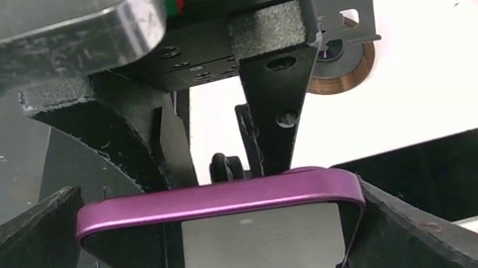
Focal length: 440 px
Q: To carry the dark phone at (442, 177) over to the small copper-coloured disc at (341, 65), should the arm head toward the left side of the frame?
A: yes
Q: The gripper is over the small copper-coloured disc at (341, 65) and must go to the dark phone at (442, 177). Which way across the image should it move, right or left?
A: right
